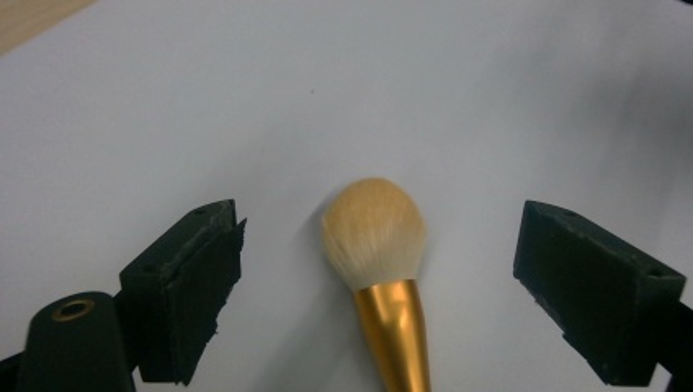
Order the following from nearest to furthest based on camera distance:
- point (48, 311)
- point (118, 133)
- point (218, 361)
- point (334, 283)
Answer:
point (48, 311), point (218, 361), point (334, 283), point (118, 133)

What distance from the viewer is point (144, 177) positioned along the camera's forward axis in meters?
0.188

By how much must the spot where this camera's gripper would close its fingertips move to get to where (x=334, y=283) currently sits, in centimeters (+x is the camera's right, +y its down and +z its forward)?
(-1.6, 3.6, 6.0)

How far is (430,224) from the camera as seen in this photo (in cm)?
19.2

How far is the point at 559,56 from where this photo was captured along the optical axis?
26.9 centimetres

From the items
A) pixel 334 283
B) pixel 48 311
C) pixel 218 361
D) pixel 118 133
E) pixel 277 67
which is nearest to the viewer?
pixel 48 311

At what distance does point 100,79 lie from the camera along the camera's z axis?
21.7cm

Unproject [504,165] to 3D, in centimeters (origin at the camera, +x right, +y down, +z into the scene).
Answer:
(9.7, -1.8, 21.6)

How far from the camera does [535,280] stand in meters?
0.090

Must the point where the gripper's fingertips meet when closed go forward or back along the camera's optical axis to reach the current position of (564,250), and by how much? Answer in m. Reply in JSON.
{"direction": "back", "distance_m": 0.032}

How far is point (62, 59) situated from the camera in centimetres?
22.1

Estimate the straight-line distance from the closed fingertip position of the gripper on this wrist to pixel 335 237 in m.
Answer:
0.045

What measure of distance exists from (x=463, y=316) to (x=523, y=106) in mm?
152

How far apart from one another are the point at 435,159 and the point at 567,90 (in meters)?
0.125

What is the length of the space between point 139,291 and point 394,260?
104 millimetres

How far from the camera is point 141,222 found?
177 millimetres

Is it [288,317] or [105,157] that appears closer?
[288,317]

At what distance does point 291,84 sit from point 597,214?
20.2 cm

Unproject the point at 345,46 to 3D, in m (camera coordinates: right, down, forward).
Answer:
(0.000, -0.106, 0.251)

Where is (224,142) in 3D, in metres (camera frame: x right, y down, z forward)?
(-0.069, -0.030, 0.203)

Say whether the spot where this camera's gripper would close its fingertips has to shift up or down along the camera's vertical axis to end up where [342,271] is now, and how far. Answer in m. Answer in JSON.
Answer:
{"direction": "down", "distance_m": 0.027}

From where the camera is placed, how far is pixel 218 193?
188 millimetres

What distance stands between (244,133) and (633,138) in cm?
25.5

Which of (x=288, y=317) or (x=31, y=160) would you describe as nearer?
(x=288, y=317)

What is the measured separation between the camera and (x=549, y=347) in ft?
0.551

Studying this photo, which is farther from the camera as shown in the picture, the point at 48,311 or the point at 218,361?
the point at 218,361

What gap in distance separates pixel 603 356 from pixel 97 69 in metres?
0.279
